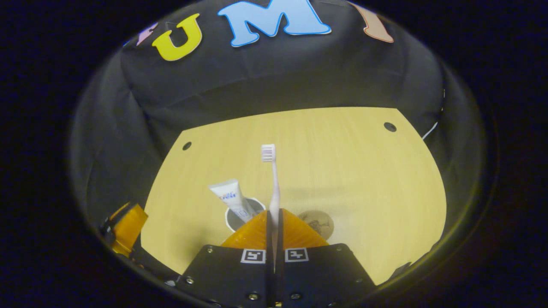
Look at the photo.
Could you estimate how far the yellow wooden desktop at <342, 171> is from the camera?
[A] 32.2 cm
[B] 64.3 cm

[A]

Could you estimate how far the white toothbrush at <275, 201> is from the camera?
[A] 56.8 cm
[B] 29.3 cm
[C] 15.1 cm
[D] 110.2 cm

[C]

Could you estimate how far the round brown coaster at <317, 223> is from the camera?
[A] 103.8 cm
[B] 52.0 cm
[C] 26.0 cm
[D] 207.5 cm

[C]

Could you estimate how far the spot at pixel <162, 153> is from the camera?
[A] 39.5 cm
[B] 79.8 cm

[B]

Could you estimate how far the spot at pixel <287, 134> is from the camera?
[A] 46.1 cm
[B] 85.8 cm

[A]

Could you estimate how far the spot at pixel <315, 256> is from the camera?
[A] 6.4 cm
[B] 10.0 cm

[A]

